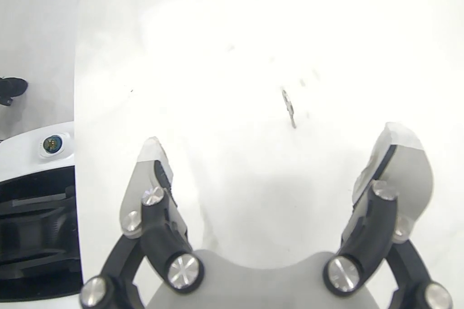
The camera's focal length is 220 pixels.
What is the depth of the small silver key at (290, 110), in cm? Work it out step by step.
Real size ≈ 3.4 cm
Opposite edges: (283, 88), (296, 127)
Apparent size = √((296 − 283)² + (127 − 88)²) = 41 px
Distance = focal length × real size / apparent size = 220 × 3.4 / 41 = 18.2 cm
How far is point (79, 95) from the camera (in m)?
0.217
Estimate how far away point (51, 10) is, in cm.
116.8
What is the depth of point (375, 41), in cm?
17.6
